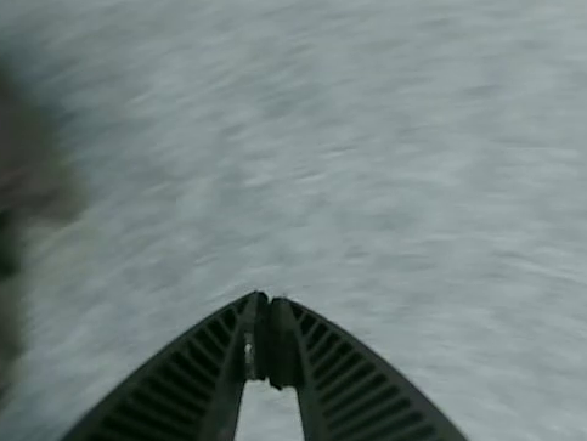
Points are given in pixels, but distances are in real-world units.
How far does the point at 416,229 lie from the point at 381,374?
0.757 feet

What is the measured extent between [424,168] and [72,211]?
200 millimetres

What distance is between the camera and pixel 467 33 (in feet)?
1.132

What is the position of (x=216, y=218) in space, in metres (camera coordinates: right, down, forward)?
(-0.042, -0.001, 0.309)

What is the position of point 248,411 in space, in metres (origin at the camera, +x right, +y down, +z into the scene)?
(-0.023, 0.101, 0.298)

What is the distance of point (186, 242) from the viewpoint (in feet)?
0.999

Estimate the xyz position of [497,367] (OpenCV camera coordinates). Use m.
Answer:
(0.117, 0.085, 0.315)

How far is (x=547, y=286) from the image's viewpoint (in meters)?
0.325

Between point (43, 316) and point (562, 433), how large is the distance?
0.955 ft

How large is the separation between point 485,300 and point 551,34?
7.14 inches

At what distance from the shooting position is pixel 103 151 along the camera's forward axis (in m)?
0.307

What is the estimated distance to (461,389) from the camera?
0.311 m

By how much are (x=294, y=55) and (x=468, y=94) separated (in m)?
0.111

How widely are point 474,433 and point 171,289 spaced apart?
185mm

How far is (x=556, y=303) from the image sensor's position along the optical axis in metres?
0.324

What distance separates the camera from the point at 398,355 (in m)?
0.311

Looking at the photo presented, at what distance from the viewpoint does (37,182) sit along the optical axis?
30.2cm

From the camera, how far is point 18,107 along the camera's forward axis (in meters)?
0.308
